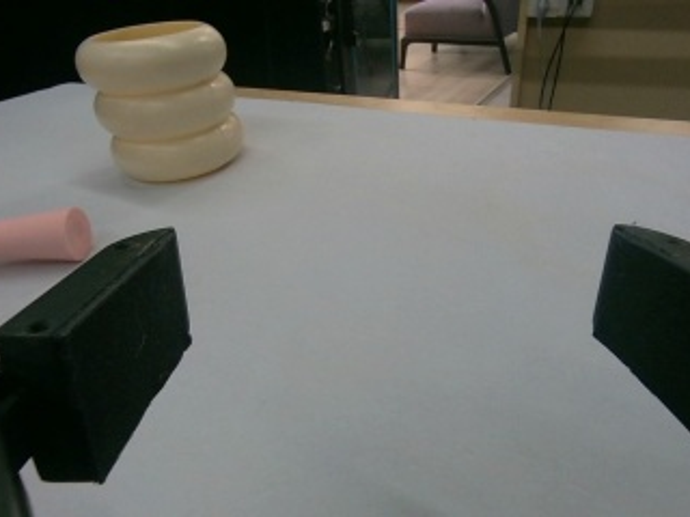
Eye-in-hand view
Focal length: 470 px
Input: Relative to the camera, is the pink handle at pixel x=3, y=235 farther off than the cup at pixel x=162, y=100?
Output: No
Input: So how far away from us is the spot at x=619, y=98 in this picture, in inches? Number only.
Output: 50.6
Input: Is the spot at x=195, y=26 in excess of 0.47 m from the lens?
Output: No
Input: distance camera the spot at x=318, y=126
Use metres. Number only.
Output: 0.434
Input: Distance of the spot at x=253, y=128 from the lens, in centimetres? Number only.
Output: 44.7
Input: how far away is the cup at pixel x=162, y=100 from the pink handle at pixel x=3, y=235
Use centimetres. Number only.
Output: 13.1
